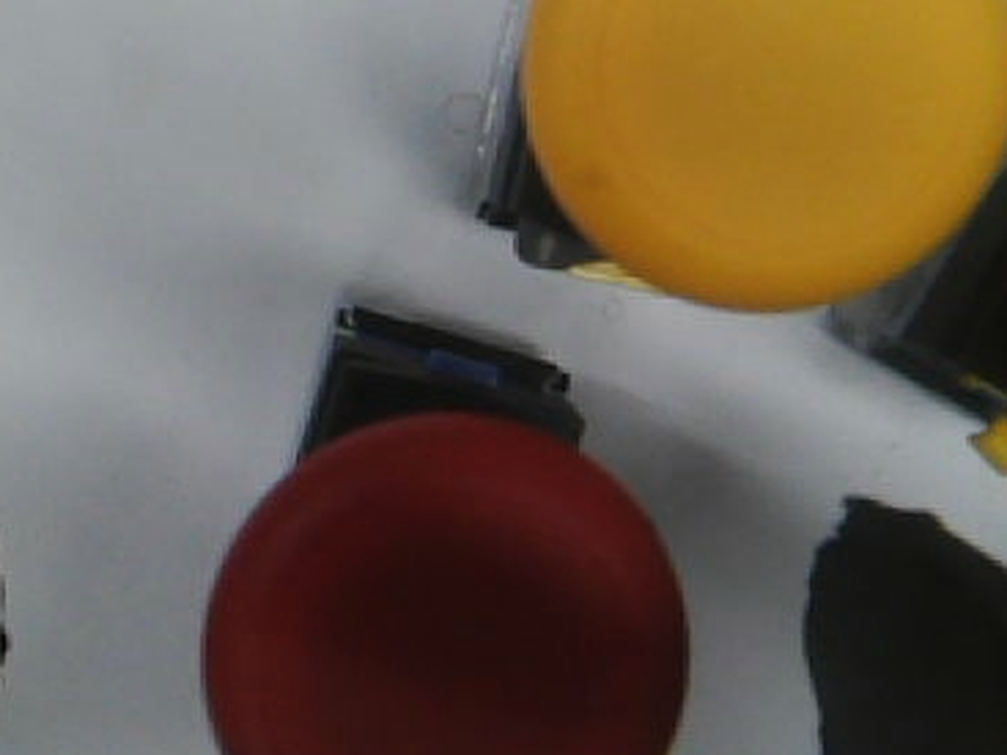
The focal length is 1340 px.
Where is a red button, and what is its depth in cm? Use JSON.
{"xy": [448, 638], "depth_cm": 10.5}
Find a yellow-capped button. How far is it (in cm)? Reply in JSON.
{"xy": [772, 45], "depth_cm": 10.2}
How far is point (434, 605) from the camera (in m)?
0.10
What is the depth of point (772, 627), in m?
0.18
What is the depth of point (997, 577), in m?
0.10
